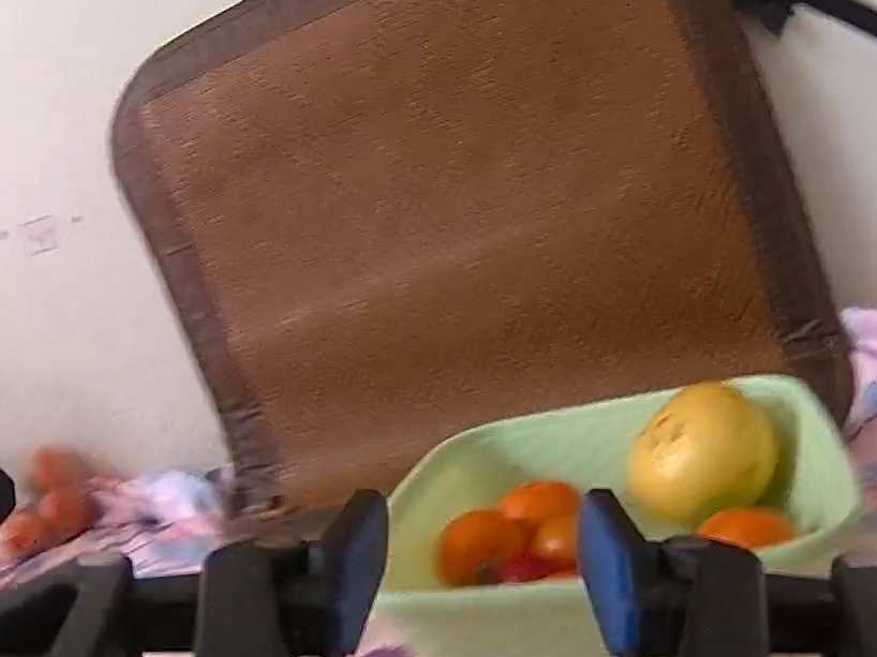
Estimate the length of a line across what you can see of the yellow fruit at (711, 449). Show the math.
Physical size ≈ 5.8 cm
Endpoints: (657, 512), (751, 404)
Apparent size = √((751 − 657)² + (512 − 404)²) = 143 px
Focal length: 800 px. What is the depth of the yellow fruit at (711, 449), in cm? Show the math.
Distance = focal length × physical size / apparent size = 800 × 5.8 / 143 = 32.4 cm
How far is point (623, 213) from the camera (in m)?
0.42
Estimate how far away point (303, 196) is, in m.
0.46
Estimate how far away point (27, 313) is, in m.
0.54
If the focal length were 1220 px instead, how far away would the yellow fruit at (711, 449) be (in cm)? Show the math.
Distance = focal length × physical size / apparent size = 1220 × 5.8 / 143 = 49.5 cm
